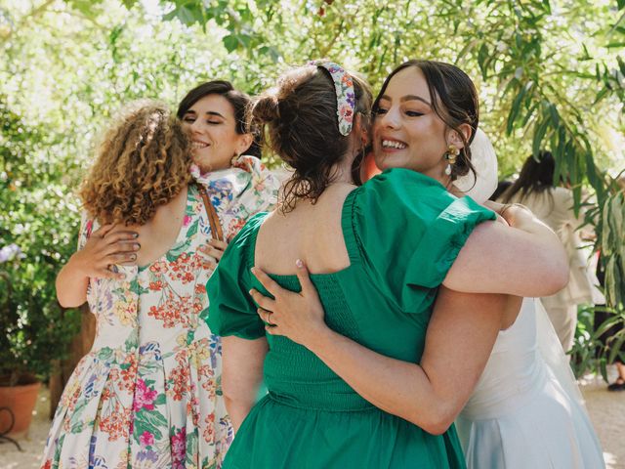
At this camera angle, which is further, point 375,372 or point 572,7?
point 572,7

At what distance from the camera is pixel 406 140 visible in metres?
2.00

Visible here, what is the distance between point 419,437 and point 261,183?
151 centimetres

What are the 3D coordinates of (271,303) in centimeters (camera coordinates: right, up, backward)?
(-9, -15, -178)

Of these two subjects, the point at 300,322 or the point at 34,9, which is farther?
the point at 34,9

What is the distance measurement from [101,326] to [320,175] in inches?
50.6

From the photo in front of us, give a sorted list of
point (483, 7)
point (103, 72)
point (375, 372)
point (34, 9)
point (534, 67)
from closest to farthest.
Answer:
point (375, 372) → point (534, 67) → point (483, 7) → point (103, 72) → point (34, 9)

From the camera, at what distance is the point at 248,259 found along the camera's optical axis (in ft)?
6.32

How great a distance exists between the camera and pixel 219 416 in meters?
2.71

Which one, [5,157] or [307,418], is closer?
[307,418]

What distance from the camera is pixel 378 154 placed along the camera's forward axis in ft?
6.62

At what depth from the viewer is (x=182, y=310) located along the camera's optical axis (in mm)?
2693

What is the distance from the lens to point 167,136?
2.72m

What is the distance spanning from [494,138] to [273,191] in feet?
11.8

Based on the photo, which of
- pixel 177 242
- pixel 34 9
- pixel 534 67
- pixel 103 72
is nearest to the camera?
pixel 177 242

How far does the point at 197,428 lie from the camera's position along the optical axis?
2.67m

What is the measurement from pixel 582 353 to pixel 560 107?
5.25 feet

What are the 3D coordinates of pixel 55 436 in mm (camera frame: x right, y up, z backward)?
(-847, -664, -2646)

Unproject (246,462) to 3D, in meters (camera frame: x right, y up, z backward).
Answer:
(-0.15, -0.52, -1.85)

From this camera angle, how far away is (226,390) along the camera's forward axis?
209 cm

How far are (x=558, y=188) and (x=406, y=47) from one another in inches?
56.8

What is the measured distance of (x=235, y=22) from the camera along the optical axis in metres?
4.20

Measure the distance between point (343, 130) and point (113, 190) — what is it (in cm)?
117
